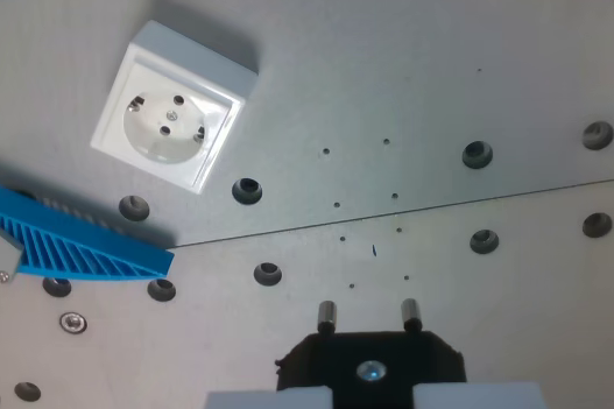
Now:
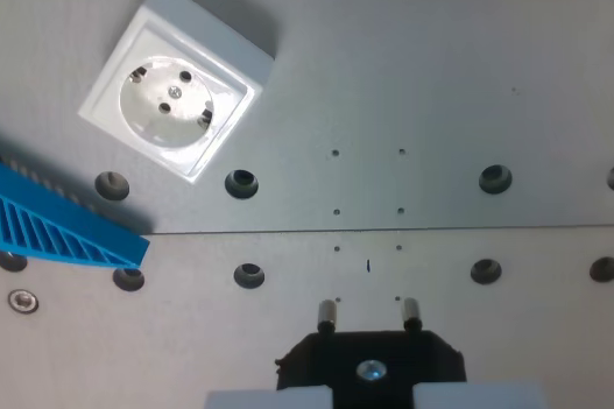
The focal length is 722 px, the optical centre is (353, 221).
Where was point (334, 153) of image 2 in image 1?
[325, 151]
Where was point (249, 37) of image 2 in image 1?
[233, 58]
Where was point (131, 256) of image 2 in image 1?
[157, 268]
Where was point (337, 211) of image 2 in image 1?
[337, 204]
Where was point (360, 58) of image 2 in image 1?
[334, 62]
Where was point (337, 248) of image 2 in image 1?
[342, 238]
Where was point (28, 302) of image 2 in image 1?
[77, 323]
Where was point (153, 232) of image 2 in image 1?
[176, 245]
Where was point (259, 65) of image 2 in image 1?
[241, 81]
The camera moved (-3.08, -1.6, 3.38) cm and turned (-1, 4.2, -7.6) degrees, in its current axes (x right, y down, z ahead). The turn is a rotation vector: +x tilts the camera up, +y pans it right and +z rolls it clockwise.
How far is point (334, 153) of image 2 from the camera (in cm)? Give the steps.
Match in image 1: (325, 151)
Lens distortion: small
Corrected for the turn = (325, 151) rotated by (1, -4.2, 7.6) degrees = (282, 131)
Shift in x = 282 - 334 = -52 px
Pixels from centre = 282 - 353 = -71 px
Depth = (focal length · move right - pixels from centre · move ahead) / shift = (722 · (-3.08) - (-71) · 3.38) / (-52) = (-2223.76 - (-239.98)) / (-52) = -1983.78 / (-52) = 38.1 cm
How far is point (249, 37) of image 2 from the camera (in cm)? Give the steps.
Match in image 1: (233, 58)
Lens distortion: small
Corrected for the turn = (233, 58) rotated by (1, -4.2, 7.6) degrees = (201, 24)
Shift in x = 201 - 249 = -48 px
Pixels from centre = 201 - 353 = -152 px
Depth = (focal length · move right - pixels from centre · move ahead) / shift = (722 · (-3.08) - (-152) · 3.38) / (-48) = (-2223.76 - (-513.76)) / (-48) = -1710 / (-48) = 35.6 cm
